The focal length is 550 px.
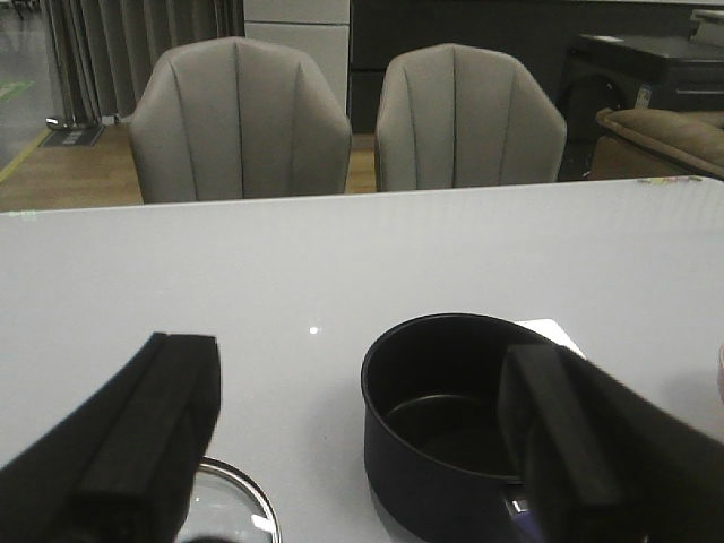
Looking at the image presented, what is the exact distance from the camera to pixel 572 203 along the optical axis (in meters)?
0.931

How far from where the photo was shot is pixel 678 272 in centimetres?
73.9

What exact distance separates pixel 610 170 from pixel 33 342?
1.725m

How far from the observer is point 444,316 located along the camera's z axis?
46.0cm

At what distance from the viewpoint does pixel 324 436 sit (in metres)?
0.457

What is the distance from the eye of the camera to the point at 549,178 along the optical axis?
4.459 ft

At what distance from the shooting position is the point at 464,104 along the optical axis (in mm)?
1390

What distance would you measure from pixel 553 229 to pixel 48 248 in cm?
70.1

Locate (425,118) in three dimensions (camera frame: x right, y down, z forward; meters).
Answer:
(0.154, -0.313, 1.356)

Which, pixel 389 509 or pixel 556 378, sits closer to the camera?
pixel 556 378

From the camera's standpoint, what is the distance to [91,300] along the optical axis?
0.619m

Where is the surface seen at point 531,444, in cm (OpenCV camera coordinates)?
(2.8, 3.3, 9.3)

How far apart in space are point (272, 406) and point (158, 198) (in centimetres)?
85.3

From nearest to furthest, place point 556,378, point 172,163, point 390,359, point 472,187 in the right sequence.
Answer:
point 556,378
point 390,359
point 172,163
point 472,187

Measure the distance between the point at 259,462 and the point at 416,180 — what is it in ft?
3.341

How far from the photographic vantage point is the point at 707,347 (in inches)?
23.09

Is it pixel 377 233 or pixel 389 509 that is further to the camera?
pixel 377 233

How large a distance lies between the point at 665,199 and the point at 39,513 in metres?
1.067

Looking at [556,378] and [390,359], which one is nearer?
[556,378]

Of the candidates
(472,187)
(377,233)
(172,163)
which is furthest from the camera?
(472,187)

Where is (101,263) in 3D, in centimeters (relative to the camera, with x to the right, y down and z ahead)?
(-32.3, 2.1, 68.9)

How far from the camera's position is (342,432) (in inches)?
18.14

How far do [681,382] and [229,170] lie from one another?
1.052m
